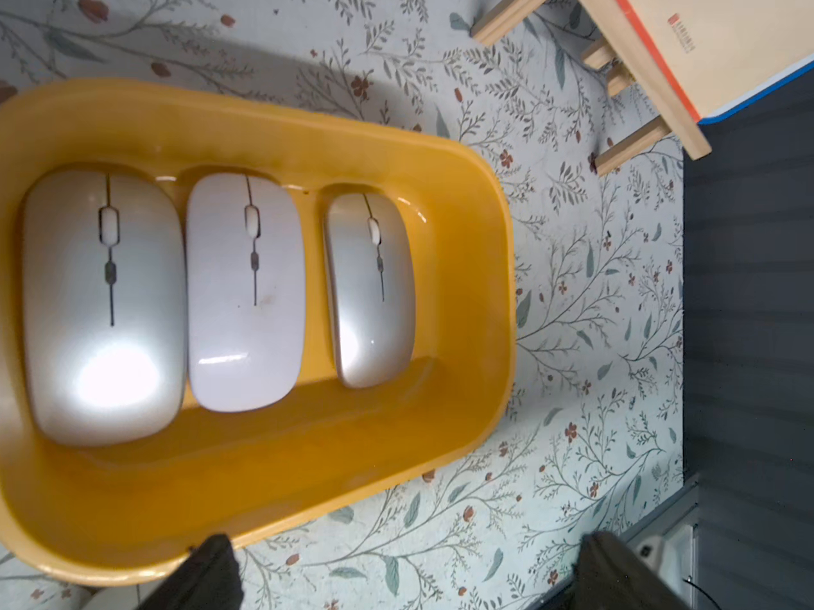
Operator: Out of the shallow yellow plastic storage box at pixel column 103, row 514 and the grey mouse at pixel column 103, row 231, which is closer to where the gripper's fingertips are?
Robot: the shallow yellow plastic storage box
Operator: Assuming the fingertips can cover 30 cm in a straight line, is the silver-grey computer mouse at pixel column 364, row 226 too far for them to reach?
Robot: no
